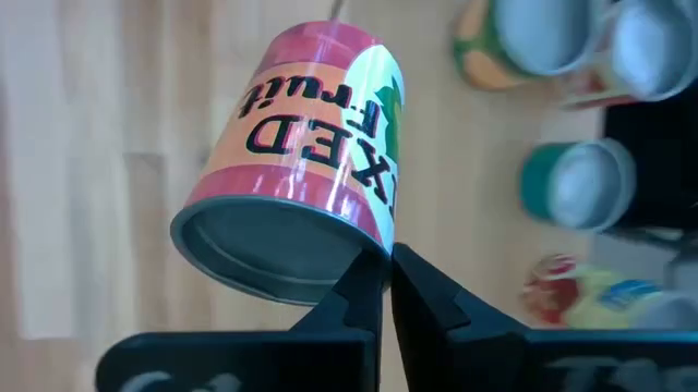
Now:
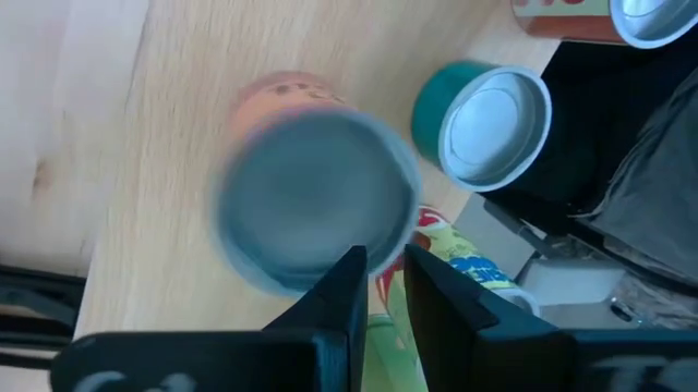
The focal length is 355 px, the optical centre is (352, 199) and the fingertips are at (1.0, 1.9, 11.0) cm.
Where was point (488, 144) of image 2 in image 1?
[586, 196]
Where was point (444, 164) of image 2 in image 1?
[560, 222]
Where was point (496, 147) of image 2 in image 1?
[594, 194]
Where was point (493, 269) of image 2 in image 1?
[643, 285]
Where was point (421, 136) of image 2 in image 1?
[533, 208]
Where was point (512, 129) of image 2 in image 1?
[600, 177]
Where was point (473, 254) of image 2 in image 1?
[620, 279]
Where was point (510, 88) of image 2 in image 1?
[587, 153]
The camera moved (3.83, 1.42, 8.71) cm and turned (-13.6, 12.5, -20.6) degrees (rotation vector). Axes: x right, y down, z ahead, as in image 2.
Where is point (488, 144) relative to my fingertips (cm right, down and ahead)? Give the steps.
Match in image 1: (586, 196)
Lens distortion: small
Without the rotation = (586, 196) rotated by (13.6, -12.5, 20.6) degrees = (491, 179)
Parallax in y = 179 - 144 = 35 px
Pixels from centre = 179 - 199 = -20 px
Depth = (focal length * move down - pixels from centre * move ahead) / parallax = (355 * 1.42 - (-20) * 8.71) / 35 = (504.1 - (-174.2)) / 35 = 678.3 / 35 = 19.4 cm
Right of the camera = (x - centre x) * depth / focal length = (488 - 352) * 19.4 / 355 = 7.4 cm
Down from the camera = (y - centre y) * depth / focal length = (144 - 199) * 19.4 / 355 = -3.0 cm
Offset = (right, down, depth) - fingertips = (7.4, -3.0, 19.4) - (1.0, 1.9, 11.0) = (6.4, -4.9, 8.4) cm
Between the fingers? no
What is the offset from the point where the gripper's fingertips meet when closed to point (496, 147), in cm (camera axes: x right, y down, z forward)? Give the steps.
Match in image 1: (594, 194)
Lens distortion: small
Without the rotation = (594, 194) rotated by (13.6, -12.5, 20.6) degrees = (498, 180)
Parallax in y = 180 - 147 = 33 px
Pixels from centre = 180 - 199 = -19 px
Depth = (focal length * move down - pixels from centre * move ahead) / parallax = (355 * 1.42 - (-19) * 8.71) / 33 = (504.1 - (-165.49)) / 33 = 669.59 / 33 = 20.3 cm
Right of the camera = (x - centre x) * depth / focal length = (496 - 352) * 20.3 / 355 = 8.2 cm
Down from the camera = (y - centre y) * depth / focal length = (147 - 199) * 20.3 / 355 = -3.0 cm
Offset = (right, down, depth) - fingertips = (8.2, -3.0, 20.3) - (1.0, 1.9, 11.0) = (7.2, -4.9, 9.3) cm
Between the fingers? no
